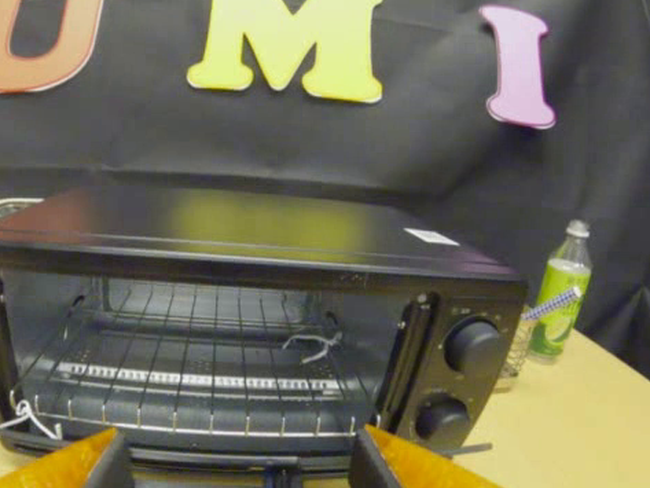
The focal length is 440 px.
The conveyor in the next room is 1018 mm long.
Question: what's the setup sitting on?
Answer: It's on a light yellowish tabletop.

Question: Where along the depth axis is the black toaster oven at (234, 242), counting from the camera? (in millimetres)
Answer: 244 millimetres

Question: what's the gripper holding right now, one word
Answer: Nothing

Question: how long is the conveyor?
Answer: 1018 mm

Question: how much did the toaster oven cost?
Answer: Can't tell from a photo.

